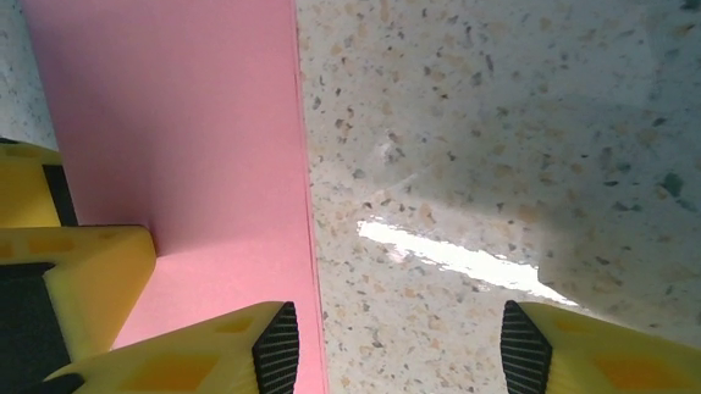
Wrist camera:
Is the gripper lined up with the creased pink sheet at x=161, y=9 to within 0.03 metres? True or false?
False
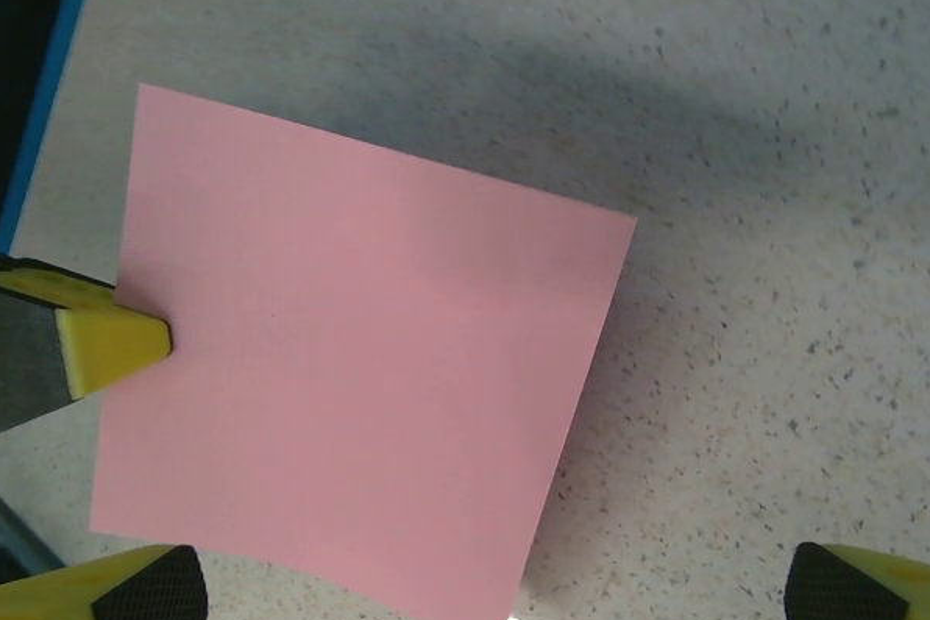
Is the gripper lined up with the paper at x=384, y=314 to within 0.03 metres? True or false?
False
